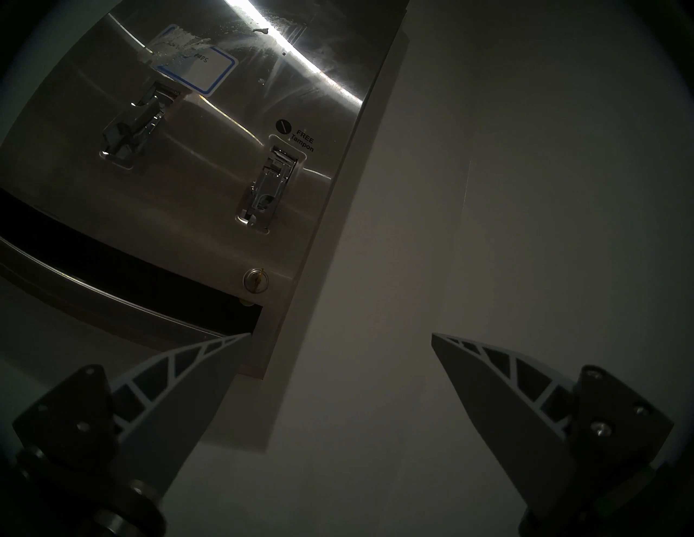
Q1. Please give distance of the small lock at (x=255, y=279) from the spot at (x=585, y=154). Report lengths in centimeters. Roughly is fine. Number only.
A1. 50

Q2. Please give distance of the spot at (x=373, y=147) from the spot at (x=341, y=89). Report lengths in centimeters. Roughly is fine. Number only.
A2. 11

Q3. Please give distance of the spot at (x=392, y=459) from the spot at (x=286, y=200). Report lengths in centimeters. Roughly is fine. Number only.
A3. 38

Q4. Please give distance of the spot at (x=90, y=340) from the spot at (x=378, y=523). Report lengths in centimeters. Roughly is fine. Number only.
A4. 45

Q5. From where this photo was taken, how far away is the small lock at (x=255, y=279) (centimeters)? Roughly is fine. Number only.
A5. 23

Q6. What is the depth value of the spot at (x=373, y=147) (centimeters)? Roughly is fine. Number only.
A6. 38

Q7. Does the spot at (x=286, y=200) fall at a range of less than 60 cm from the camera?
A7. Yes

